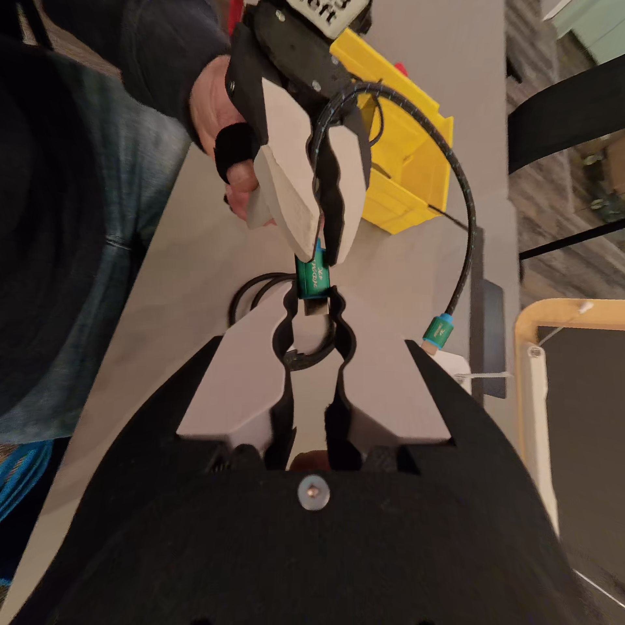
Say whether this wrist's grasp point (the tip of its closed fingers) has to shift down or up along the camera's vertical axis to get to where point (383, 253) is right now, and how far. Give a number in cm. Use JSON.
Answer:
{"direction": "up", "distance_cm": 9.3}

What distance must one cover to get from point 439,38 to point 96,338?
1.074m

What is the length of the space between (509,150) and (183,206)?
121.5cm

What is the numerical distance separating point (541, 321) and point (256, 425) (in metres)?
0.402

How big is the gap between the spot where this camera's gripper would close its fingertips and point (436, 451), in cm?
10.7

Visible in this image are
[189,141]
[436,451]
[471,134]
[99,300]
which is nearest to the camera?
[436,451]

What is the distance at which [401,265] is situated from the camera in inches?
19.28

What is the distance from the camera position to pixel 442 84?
0.687 metres

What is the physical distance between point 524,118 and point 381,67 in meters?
1.028

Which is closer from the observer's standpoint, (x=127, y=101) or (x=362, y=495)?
(x=362, y=495)

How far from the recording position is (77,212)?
276 millimetres

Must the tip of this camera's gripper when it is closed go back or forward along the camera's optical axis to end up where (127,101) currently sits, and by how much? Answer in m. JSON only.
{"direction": "forward", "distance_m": 0.176}

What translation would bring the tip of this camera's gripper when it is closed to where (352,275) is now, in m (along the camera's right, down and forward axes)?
(0.065, -0.047, 0.284)

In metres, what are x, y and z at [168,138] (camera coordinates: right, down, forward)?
(-0.197, -0.238, 0.358)

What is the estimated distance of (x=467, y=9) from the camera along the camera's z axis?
32.76 inches

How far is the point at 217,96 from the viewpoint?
0.166 meters

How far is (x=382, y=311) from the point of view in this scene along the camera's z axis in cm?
45.0

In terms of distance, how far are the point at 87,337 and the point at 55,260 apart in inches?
3.52

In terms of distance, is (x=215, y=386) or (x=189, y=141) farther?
(x=189, y=141)

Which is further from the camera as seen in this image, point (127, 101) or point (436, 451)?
point (127, 101)

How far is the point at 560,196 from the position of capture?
8.374ft

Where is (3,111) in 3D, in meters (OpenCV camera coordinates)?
(-0.258, -0.167, 0.219)

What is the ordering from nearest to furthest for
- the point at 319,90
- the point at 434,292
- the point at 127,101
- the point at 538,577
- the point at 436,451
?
the point at 538,577, the point at 436,451, the point at 319,90, the point at 127,101, the point at 434,292

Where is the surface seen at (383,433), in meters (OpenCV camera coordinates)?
(0.017, 0.030, 0.064)

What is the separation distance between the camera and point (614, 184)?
8.663 ft

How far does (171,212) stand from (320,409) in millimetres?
325

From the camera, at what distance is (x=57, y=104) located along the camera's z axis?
28.0 centimetres
